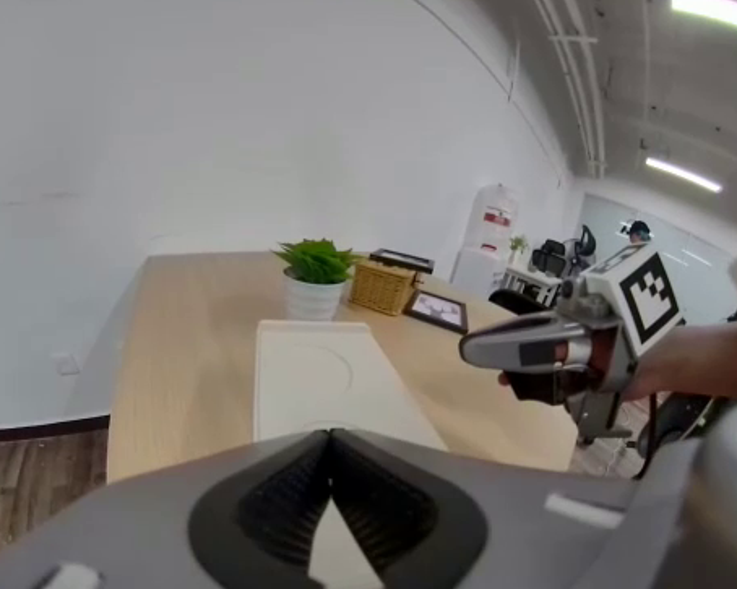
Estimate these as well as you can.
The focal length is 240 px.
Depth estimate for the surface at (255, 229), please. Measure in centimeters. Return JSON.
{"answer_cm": 83.0}
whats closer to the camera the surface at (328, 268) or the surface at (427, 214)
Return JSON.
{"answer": "surface at (328, 268)"}
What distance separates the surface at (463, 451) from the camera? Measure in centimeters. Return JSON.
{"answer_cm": 24.4}
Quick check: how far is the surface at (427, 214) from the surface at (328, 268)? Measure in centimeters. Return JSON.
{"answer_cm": 124.7}
